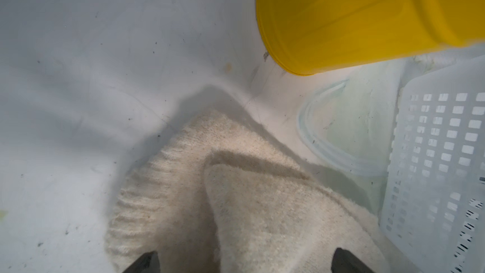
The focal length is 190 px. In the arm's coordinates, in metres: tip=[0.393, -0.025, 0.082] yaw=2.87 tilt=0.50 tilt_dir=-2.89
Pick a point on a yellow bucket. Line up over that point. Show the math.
Yellow bucket: pixel (338, 17)
Where the gripper would land: (211, 194)
Offset right in the picture ~ 0.050 m
Offset up in the picture ~ 0.106 m
Picture right, in the arm's axes = (cos(yaw), sin(yaw)) = (cos(2.87), sin(2.87)) = (-0.963, 0.268)
Picture up, in the arm's axes = (-sin(yaw), cos(yaw)) = (-0.268, -0.963)
Move = offset right * picture right + offset up * picture up = 0.050 * (-0.963, 0.268) + 0.106 * (-0.268, -0.963) = (-0.077, -0.089) m
New position = tip + move = (0.393, -0.025) + (-0.077, -0.089) = (0.316, -0.114) m
Length of the move = sqrt((-0.077)**2 + (-0.089)**2) = 0.118 m
Already lined up (within 0.02 m)? 0.118 >= 0.02, so no
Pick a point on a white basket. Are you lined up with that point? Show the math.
White basket: pixel (450, 217)
Where the gripper would land: (211, 194)
Offset right in the picture ~ 0.207 m
Offset up in the picture ~ -0.031 m
Picture right, in the arm's axes = (cos(yaw), sin(yaw)) = (cos(2.87), sin(2.87)) = (-0.963, 0.268)
Picture up, in the arm's axes = (-sin(yaw), cos(yaw)) = (-0.268, -0.963)
Move = offset right * picture right + offset up * picture up = 0.207 * (-0.963, 0.268) + (-0.031) * (-0.268, -0.963) = (-0.191, 0.085) m
New position = tip + move = (0.393, -0.025) + (-0.191, 0.085) = (0.202, 0.060) m
Length of the move = sqrt((-0.191)**2 + 0.085**2) = 0.209 m
Lined up (within 0.02 m)? 0.209 >= 0.02, so no
